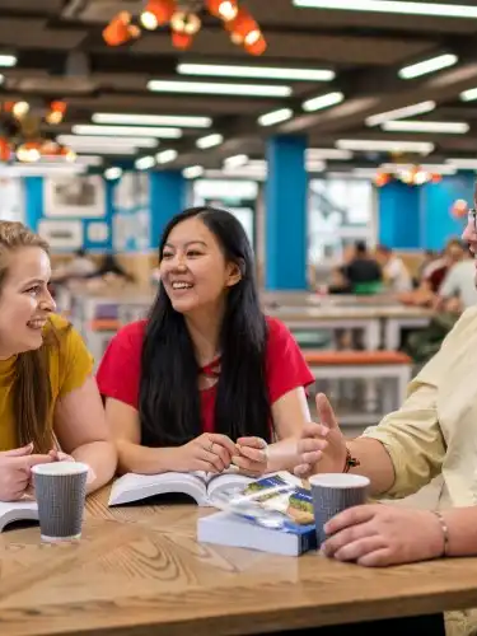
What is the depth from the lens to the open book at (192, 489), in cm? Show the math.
Edges: (113, 482), (254, 480)
True span across the view ≈ 24.3 cm
Span in pixels = √((254 − 113)² + (482 − 480)²) = 141 px
Focal length ≈ 1090 px
Distance from the camera = focal length × true span / span in pixels = 1090 × 24.3 / 141 = 187.9 cm
